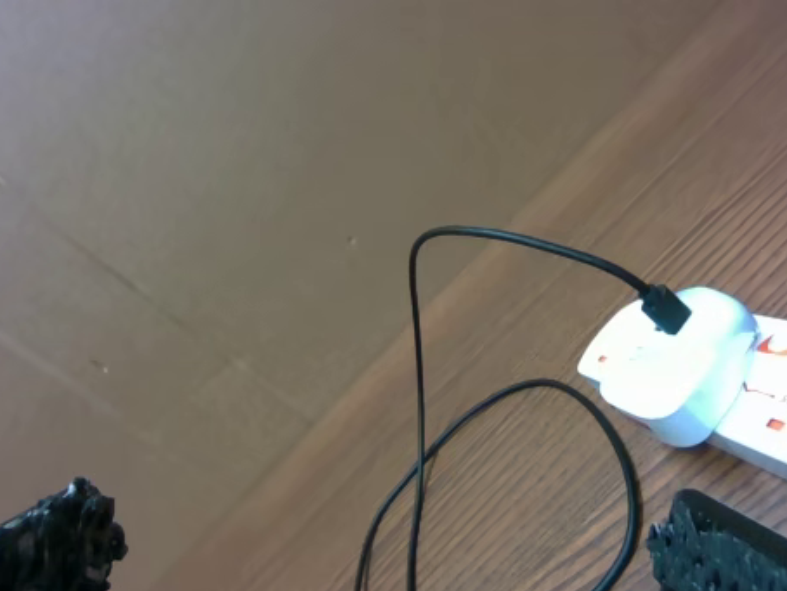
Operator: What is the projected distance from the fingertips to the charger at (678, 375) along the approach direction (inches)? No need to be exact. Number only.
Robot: 5
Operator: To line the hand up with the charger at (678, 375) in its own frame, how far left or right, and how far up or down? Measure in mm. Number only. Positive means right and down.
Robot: (122, 56)
